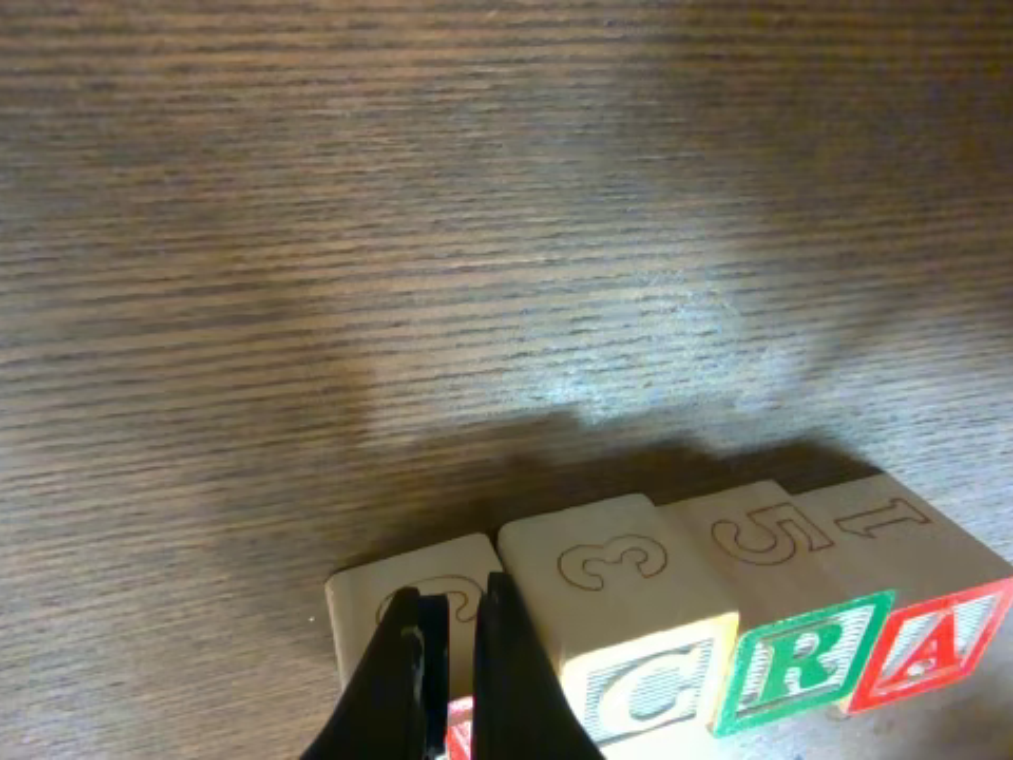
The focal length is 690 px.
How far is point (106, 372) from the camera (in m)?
0.09
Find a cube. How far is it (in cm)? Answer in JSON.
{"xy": [957, 583], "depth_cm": 12.1}
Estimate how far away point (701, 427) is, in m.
0.12
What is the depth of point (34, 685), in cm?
11.4
